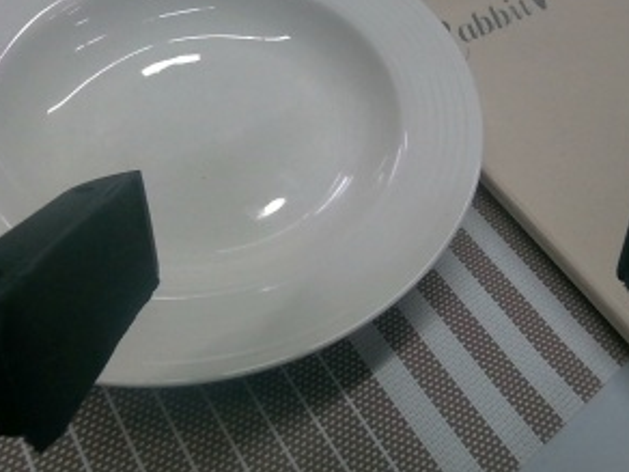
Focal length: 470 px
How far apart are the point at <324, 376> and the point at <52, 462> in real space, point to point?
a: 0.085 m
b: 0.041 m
a

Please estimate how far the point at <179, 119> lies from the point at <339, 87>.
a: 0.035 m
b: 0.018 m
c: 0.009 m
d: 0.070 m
d

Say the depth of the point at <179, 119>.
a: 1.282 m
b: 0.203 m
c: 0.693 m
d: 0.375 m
b

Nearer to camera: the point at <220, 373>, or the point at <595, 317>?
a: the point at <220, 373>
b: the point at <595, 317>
a

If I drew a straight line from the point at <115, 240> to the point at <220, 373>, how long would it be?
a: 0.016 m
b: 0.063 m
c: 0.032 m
b

